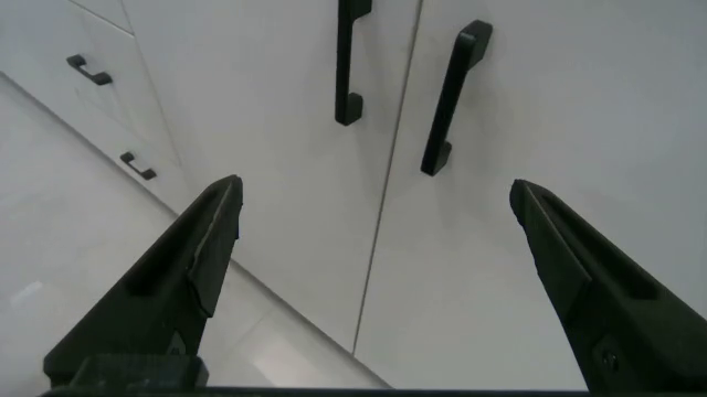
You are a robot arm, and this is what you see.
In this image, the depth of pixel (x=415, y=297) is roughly 13.8 inches.
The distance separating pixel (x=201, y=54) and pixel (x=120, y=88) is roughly 11.1 inches.
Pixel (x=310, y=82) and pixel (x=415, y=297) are 8.7 inches apart.
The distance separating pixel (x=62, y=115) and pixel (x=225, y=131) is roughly 31.5 inches.
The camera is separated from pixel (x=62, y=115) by 36.3 inches.
